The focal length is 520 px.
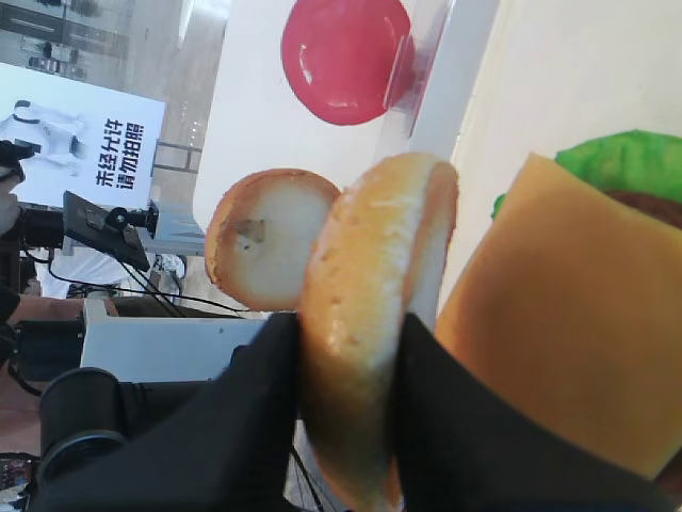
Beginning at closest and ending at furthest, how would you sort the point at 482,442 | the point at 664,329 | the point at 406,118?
the point at 482,442 → the point at 664,329 → the point at 406,118

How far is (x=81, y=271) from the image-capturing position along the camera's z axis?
5.106ft

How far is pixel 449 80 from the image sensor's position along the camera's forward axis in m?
0.268

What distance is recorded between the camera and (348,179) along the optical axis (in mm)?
378

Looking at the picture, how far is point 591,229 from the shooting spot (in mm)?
156

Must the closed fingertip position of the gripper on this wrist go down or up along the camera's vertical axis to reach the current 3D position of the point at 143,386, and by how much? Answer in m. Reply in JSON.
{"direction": "down", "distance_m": 0.095}

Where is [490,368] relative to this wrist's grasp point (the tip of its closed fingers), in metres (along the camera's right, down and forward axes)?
(0.051, 0.019, 0.058)

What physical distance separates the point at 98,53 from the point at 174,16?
1.272 m

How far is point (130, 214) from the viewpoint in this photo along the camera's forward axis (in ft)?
3.802

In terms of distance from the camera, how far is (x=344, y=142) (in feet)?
1.272

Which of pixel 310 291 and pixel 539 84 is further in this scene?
pixel 539 84

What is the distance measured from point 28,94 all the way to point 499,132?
2525 millimetres

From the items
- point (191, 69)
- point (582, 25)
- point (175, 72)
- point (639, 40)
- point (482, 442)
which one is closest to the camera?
point (482, 442)

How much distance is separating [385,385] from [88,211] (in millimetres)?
1193

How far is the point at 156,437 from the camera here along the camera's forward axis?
70mm

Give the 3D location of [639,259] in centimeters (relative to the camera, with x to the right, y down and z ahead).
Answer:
(8.0, 0.6, 14.3)

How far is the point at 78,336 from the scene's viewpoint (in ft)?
2.790

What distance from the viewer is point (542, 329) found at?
0.541 ft

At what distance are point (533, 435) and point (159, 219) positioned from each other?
1.148 meters

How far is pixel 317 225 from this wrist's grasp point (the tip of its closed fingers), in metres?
0.207

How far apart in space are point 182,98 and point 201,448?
4.122m

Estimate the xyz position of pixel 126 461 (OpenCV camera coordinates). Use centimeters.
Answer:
(-2.6, 2.7, 6.3)

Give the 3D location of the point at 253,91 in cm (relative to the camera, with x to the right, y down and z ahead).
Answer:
(-9.7, -15.7, 55.4)

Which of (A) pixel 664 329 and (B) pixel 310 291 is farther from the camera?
(A) pixel 664 329

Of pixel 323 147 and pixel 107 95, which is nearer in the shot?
pixel 323 147

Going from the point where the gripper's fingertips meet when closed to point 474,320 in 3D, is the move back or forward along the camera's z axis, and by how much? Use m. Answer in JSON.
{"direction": "forward", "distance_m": 0.066}

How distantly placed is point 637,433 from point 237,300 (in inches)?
9.31
